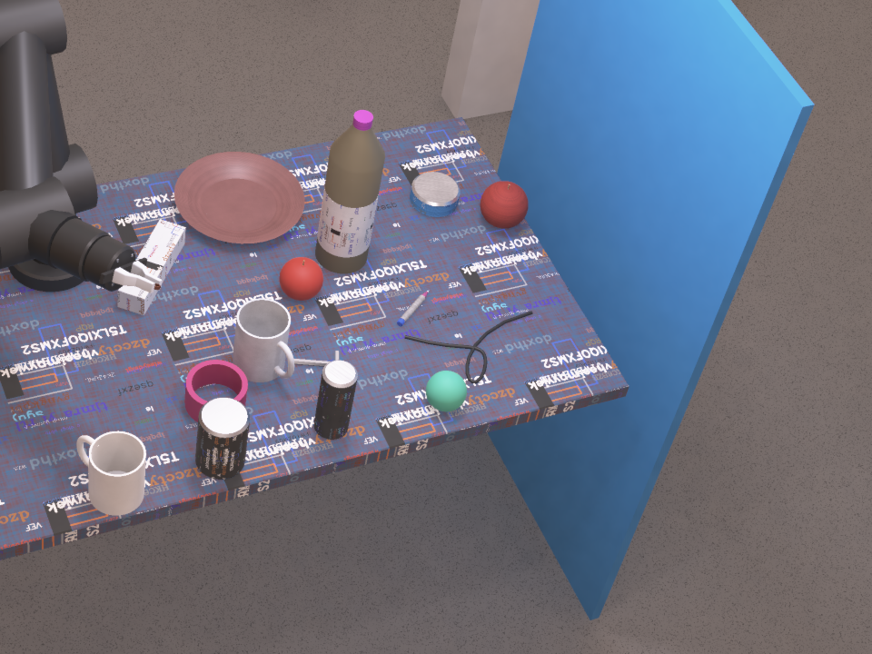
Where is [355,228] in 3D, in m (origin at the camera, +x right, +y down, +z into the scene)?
(-0.130, -0.159, 2.777)

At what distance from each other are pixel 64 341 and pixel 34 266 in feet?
0.452

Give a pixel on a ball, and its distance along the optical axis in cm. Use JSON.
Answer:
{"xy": [446, 391], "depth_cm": 264.8}

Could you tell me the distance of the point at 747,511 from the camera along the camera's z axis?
363.2 centimetres

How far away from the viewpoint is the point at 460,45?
13.737 feet

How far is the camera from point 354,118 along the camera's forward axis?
2648 millimetres

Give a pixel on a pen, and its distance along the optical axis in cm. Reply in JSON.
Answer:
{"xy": [411, 309], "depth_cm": 281.1}

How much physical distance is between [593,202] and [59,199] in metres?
1.010

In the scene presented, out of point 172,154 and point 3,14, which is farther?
point 172,154

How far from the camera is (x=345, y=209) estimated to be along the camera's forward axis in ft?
8.998

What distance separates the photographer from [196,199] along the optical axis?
2906 mm

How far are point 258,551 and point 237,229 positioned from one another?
78.6 cm

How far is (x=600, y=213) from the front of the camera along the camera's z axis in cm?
299.3

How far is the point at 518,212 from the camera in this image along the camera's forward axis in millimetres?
2936

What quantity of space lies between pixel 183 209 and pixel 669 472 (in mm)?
1322

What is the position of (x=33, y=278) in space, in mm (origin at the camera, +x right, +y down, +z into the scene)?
(-634, -77, 2706)

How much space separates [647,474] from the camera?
9.982 feet

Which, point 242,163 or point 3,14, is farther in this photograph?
point 242,163

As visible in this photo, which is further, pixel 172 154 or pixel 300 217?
pixel 172 154
